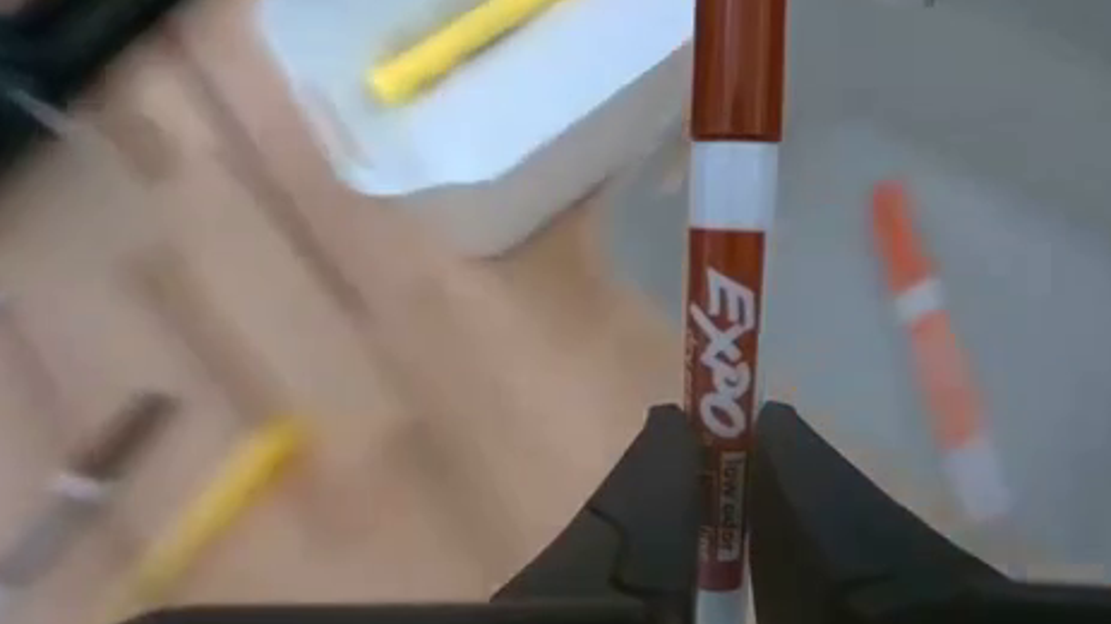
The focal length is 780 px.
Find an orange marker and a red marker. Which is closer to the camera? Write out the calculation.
Orange marker: at (929, 330), depth ~ 29.1 cm
Red marker: at (733, 188), depth ~ 9.0 cm
Depths: 9.0 < 29.1
Answer: red marker
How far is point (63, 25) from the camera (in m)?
0.447
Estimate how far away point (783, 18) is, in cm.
8.9
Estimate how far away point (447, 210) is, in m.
0.305
